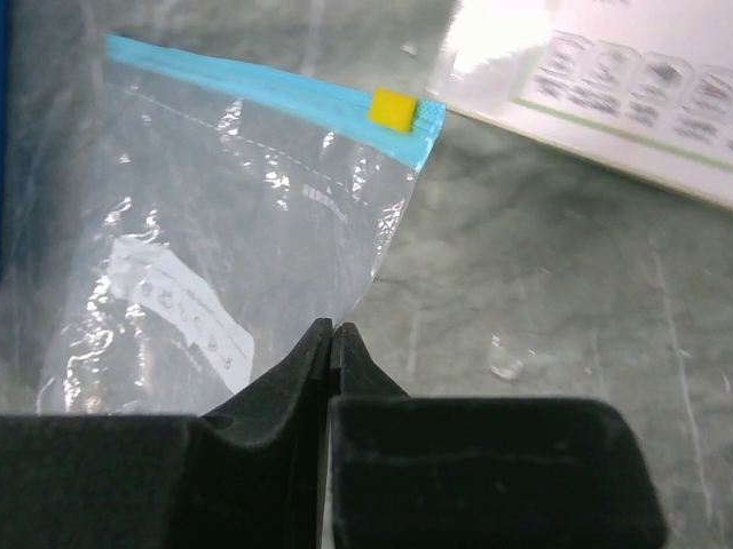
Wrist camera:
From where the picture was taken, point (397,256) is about 20.2cm away.
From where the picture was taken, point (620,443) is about 3.3cm away.
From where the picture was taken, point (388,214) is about 20.2cm away.
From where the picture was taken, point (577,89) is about 12.8cm away.
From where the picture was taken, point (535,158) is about 16.9cm away.
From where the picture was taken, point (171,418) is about 3.3cm away.
